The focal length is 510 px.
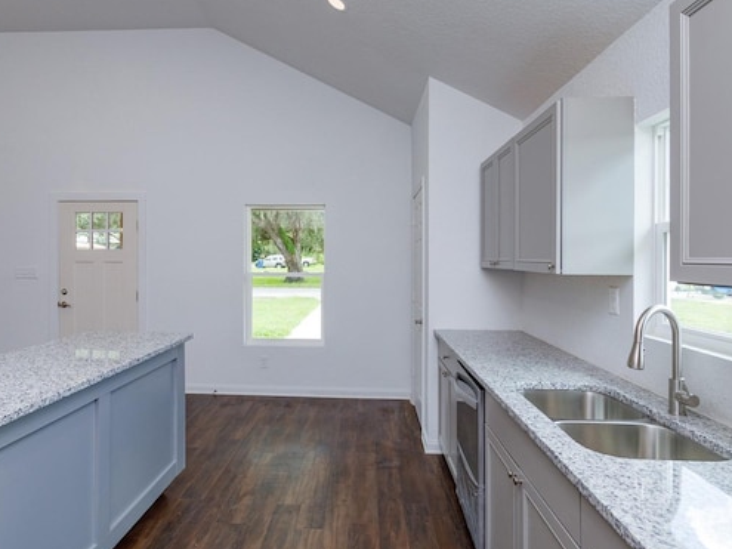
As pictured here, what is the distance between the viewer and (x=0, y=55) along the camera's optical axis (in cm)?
513

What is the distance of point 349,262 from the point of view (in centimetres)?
509

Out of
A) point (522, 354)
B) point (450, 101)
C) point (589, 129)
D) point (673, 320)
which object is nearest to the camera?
point (673, 320)

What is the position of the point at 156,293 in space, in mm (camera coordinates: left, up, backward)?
(2177, -198, -5100)

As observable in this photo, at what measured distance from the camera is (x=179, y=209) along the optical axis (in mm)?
5105

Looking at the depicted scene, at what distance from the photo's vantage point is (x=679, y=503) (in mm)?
1088

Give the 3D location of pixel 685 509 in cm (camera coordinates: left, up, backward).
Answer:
(-65, -48, -106)

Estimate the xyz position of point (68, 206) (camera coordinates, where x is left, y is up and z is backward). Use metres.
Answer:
(3.13, 0.72, -5.14)

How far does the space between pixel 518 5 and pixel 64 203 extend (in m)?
4.77

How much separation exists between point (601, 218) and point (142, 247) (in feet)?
14.4

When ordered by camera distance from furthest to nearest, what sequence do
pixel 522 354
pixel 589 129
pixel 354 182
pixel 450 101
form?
pixel 354 182 > pixel 450 101 > pixel 522 354 > pixel 589 129

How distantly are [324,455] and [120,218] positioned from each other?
3342 mm

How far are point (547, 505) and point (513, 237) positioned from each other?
169cm

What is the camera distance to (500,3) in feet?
8.13

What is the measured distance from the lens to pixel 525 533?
163cm

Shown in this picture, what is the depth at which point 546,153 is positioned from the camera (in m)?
2.36

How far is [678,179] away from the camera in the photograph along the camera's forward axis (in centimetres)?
123

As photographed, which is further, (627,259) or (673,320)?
(627,259)

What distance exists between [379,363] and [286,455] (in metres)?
1.76

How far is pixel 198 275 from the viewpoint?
510cm

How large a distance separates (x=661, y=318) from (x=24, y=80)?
19.9ft

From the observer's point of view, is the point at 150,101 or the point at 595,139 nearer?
the point at 595,139
